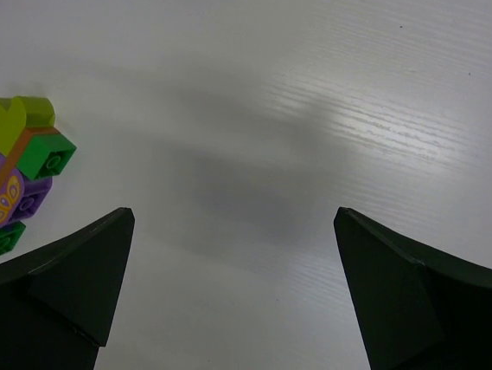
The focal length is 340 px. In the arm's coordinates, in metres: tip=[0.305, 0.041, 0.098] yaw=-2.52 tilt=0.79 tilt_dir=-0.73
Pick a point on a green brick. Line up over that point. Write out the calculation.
Green brick: at (47, 153)
Where the gripper would land: (267, 181)
Offset right in the image: about -0.166 m
Offset up in the image: about 0.022 m
Image right, in the arm's axes = (cos(yaw), sin(yaw)) = (cos(-2.52), sin(-2.52)) = (-0.813, -0.582)
Image up, in the arm's axes = (-sin(yaw), cos(yaw)) = (0.582, -0.813)
Move = offset right * image right + offset up * image up = -0.166 * (-0.813, -0.582) + 0.022 * (0.582, -0.813) = (0.148, 0.079) m
Goal = tip + move = (0.305, 0.041) + (0.148, 0.079) = (0.453, 0.120) m
Distance to move = sqrt(0.148^2 + 0.079^2) = 0.168 m
Lined up to begin with (within 0.02 m)? 0.168 >= 0.02, so no
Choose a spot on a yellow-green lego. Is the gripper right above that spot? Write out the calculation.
Yellow-green lego: at (3, 118)
Where the gripper would land: (267, 181)
Offset right in the image: about -0.204 m
Offset up in the image: about 0.050 m
Image right, in the arm's axes = (cos(yaw), sin(yaw)) = (cos(-2.52), sin(-2.52)) = (-0.813, -0.582)
Image up, in the arm's axes = (-sin(yaw), cos(yaw)) = (0.582, -0.813)
Move = offset right * image right + offset up * image up = -0.204 * (-0.813, -0.582) + 0.050 * (0.582, -0.813) = (0.195, 0.078) m
Goal = tip + move = (0.305, 0.041) + (0.195, 0.078) = (0.500, 0.119) m
Distance to move = sqrt(0.195^2 + 0.078^2) = 0.210 m
Lined up (within 0.02 m)? 0.210 >= 0.02, so no
